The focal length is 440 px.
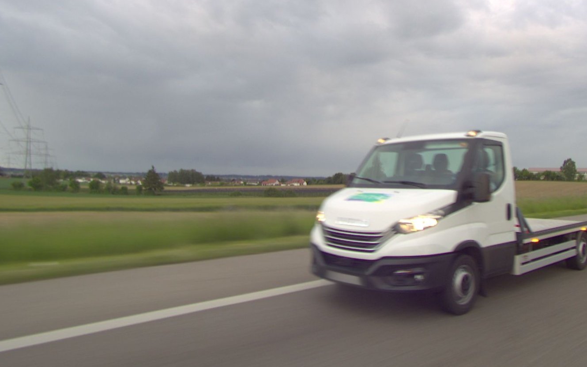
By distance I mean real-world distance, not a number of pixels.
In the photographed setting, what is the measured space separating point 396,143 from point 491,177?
1985 mm

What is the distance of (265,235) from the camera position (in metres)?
12.3

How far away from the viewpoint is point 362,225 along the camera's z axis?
564cm

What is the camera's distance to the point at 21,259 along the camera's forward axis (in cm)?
866

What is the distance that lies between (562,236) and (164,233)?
863 cm

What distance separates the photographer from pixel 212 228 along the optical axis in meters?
11.5

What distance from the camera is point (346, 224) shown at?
598 cm

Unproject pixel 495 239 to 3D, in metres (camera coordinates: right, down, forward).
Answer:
(2.50, 0.66, 5.32)

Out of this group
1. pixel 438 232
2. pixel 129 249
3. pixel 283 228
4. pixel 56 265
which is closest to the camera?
pixel 438 232

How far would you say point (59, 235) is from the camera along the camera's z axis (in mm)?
10576

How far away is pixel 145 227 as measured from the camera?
12267mm

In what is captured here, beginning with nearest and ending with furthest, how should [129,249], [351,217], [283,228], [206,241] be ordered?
[351,217], [129,249], [206,241], [283,228]

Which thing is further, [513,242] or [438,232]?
[513,242]

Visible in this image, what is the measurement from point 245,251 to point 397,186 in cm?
447

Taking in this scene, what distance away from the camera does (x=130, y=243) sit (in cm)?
1024

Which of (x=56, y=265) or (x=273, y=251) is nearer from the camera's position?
(x=56, y=265)

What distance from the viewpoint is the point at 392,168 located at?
23.1ft

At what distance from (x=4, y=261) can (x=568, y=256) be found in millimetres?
10072

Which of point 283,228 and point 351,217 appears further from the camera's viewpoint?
point 283,228

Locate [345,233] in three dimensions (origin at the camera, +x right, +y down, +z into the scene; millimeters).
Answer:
(709, 647, 5882)

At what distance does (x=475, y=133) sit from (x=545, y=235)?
5.93 feet

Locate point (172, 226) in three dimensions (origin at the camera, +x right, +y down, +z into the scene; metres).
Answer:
(-3.15, 1.09, 11.62)

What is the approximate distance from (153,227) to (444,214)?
981 cm
